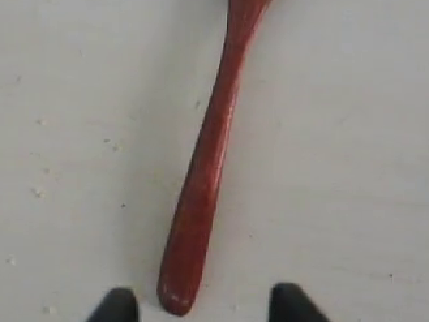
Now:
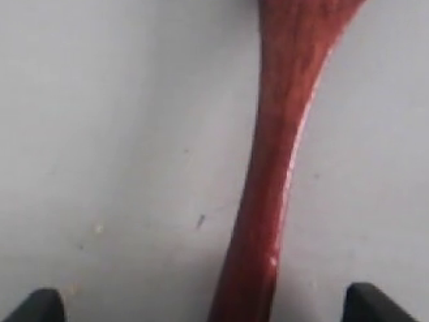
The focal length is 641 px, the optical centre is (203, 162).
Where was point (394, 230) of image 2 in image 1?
[300, 114]
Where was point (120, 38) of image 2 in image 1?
[156, 5]
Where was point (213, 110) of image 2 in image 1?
[203, 44]
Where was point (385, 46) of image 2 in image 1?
[298, 11]
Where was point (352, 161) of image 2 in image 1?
[278, 74]
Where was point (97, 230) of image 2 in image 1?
[137, 109]
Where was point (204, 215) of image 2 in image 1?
[195, 103]
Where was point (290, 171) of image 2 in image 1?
[239, 75]
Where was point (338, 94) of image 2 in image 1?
[272, 37]
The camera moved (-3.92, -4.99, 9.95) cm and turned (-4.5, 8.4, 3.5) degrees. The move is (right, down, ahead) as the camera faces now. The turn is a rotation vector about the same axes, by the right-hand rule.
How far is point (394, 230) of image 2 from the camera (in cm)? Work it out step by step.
In image 1: (300, 114)
Lens distortion: small
Without the rotation = (300, 114) rotated by (4.5, -8.4, -3.5) degrees = (201, 61)
Shift in x = 201 - 394 = -193 px
Pixels from centre = 201 - 203 = -2 px
Depth = (focal length × move right - pixels from centre × move ahead) / shift = (641 × (-3.92) - (-2) × 9.95) / (-193) = (-2512.72 - (-19.9)) / (-193) = -2492.82 / (-193) = 12.9 cm
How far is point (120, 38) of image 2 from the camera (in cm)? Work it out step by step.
In image 1: (156, 5)
Lens distortion: small
Without the rotation = (156, 5) rotated by (4.5, -8.4, -3.5) degrees = (46, -48)
Shift in y = -48 - 38 = -86 px
Pixels from centre = -48 - 162 = -210 px
Depth = (focal length × move down - pixels from centre × move ahead) / shift = (641 × (-4.99) - (-210) × 9.95) / (-86) = (-3198.59 - (-2089.5)) / (-86) = -1109.09 / (-86) = 12.9 cm
